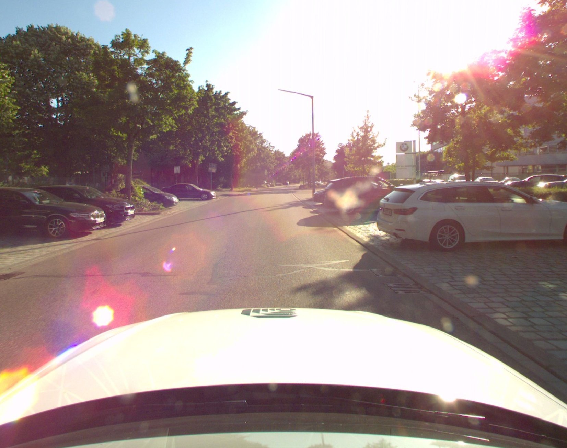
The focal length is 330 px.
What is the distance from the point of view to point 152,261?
674 centimetres

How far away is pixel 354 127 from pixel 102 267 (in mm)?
37669

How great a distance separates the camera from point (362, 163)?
38.2 m

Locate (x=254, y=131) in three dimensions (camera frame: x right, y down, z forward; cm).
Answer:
(-618, -1931, 6840)

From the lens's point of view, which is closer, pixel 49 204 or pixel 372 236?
pixel 372 236

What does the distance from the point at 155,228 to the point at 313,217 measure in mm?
6377

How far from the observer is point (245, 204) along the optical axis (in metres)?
22.0

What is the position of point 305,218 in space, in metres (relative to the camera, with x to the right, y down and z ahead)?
(0.88, -0.27, 13.78)

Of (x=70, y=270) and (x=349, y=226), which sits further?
(x=349, y=226)

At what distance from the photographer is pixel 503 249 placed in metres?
7.37

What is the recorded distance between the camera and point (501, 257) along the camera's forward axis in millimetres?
6585

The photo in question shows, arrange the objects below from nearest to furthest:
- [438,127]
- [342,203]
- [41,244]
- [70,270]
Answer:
[70,270] → [41,244] → [342,203] → [438,127]

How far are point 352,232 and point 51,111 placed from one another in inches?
1042

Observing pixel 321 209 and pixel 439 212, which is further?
pixel 321 209

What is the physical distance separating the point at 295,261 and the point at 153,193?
15.7 m

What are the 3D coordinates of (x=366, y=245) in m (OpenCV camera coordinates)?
(1.91, 0.46, 8.10)

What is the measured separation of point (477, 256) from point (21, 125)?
78.4ft

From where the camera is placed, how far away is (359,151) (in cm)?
3887

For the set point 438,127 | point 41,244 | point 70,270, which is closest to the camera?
point 70,270

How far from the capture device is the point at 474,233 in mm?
7397

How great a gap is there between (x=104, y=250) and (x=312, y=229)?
5.91m

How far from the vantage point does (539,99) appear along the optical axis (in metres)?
9.71

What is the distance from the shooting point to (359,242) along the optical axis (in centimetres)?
859
